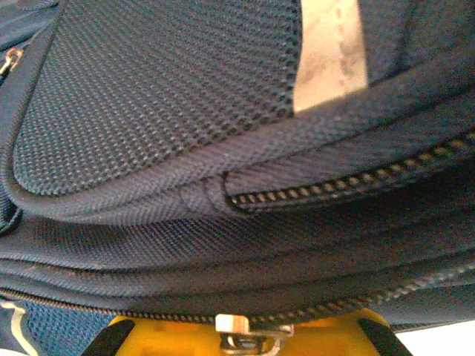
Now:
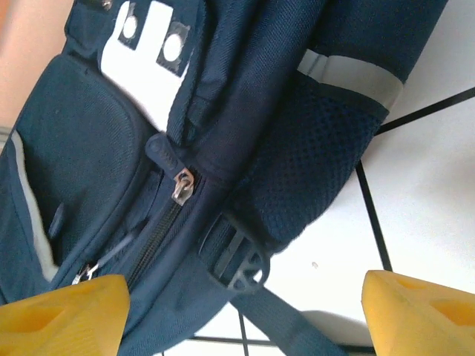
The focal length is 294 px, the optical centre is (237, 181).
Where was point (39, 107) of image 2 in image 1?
out of view
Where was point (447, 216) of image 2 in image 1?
out of view
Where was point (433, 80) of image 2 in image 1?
out of view
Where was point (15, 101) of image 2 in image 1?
out of view
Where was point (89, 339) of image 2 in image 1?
on the gripper
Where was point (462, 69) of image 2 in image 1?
out of view
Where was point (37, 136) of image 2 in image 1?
out of view
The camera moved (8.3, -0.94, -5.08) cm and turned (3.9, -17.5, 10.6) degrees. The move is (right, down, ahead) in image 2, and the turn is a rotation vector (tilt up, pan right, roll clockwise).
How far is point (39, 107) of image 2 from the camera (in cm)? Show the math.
Same point in image 1: out of view, so can't triangulate
Depth by eye ≈ 28.3 cm
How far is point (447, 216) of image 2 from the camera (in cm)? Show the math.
Same point in image 1: out of view, so can't triangulate
Depth by eye ≈ 12.2 cm
